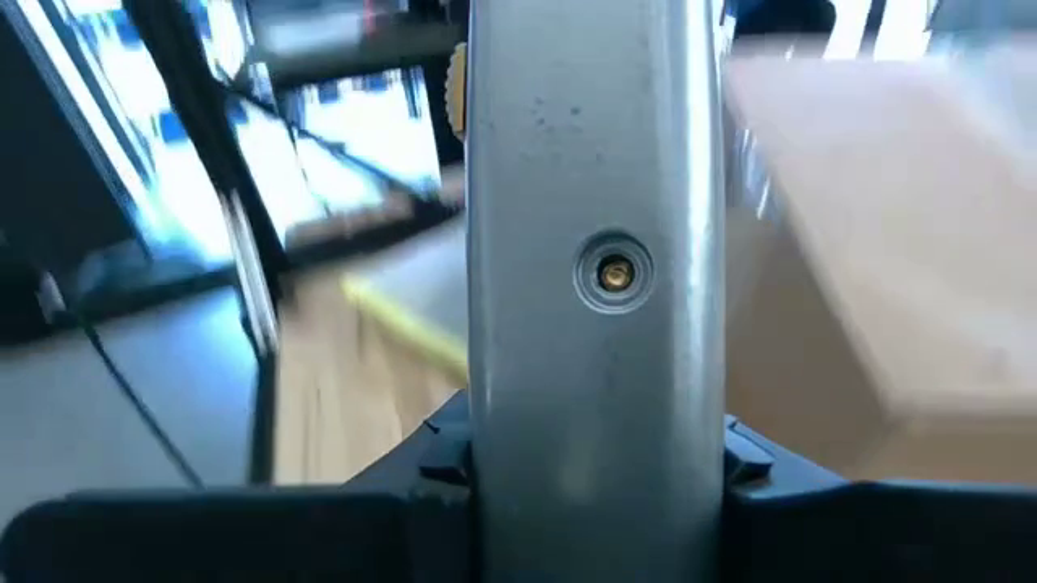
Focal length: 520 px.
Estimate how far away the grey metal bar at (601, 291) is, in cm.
6.0
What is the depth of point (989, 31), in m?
1.521
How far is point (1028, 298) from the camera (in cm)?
18.2
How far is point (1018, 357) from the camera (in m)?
0.164
